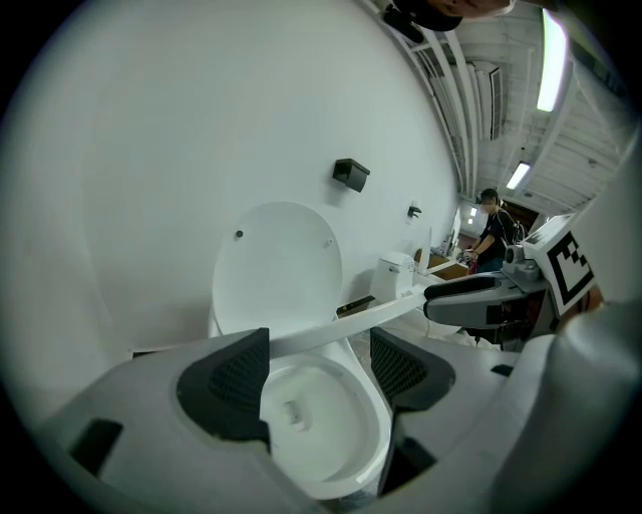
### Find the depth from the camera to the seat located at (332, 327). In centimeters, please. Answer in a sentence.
The distance from the camera to the seat located at (332, 327) is 9.6 cm.

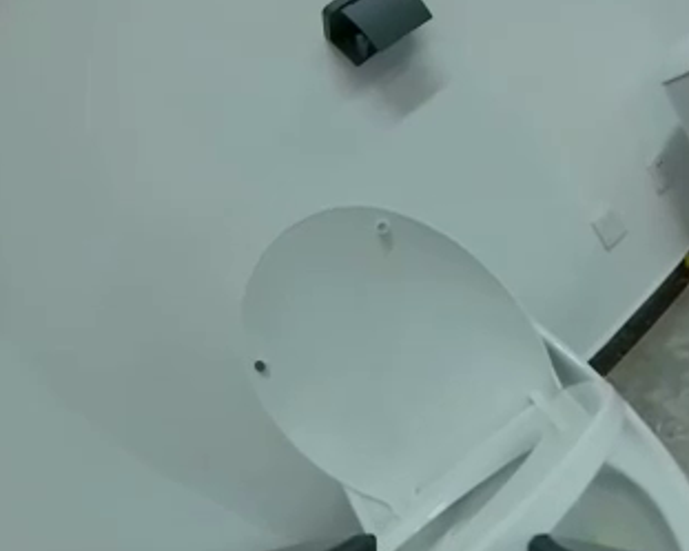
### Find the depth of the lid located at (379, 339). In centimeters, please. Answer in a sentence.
The distance from the camera to the lid located at (379, 339) is 42.4 cm.

